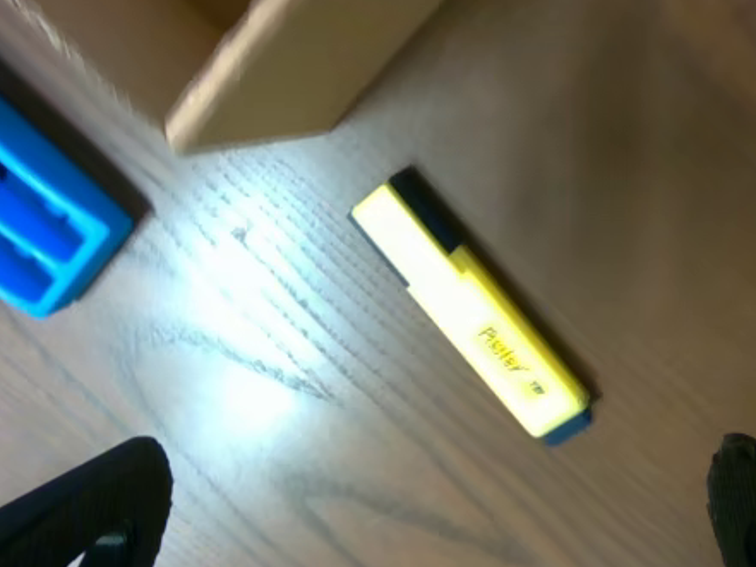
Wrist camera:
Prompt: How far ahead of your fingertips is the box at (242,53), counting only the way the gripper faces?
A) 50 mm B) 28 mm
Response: B) 28 mm

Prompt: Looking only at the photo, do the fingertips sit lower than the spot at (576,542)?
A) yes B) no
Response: B) no

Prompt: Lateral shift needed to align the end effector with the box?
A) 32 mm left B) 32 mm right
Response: A) 32 mm left

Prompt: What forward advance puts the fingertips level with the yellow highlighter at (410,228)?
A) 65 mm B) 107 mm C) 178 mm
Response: B) 107 mm

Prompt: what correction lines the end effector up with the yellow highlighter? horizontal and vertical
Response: 9 mm left, then 7 mm up

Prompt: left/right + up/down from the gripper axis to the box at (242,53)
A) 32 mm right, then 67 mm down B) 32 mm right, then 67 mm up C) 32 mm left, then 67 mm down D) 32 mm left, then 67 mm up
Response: D) 32 mm left, then 67 mm up

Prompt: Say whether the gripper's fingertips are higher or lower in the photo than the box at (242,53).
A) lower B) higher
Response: A) lower

